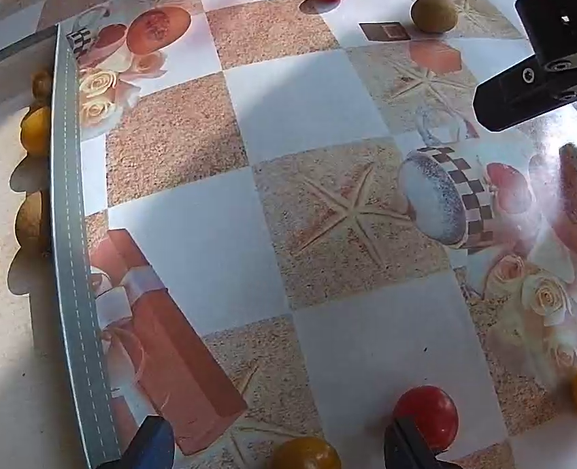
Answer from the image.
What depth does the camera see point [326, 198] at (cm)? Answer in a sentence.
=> As far as I can tell, point [326, 198] is 16.4 centimeters from the camera.
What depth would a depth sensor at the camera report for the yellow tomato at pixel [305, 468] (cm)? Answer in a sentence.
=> The yellow tomato at pixel [305, 468] is at a depth of 10.5 centimeters.
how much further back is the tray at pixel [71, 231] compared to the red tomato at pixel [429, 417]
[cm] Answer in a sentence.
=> The camera's distance to the tray at pixel [71, 231] is greater than its distance to the red tomato at pixel [429, 417] by 3.1 centimeters.
